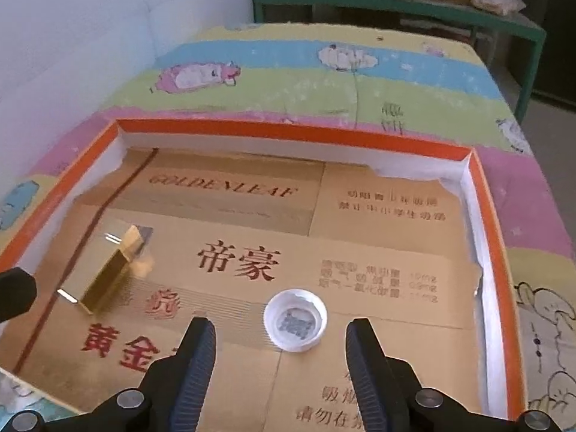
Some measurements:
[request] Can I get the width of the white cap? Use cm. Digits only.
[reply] 3.1
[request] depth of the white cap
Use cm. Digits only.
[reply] 18.3
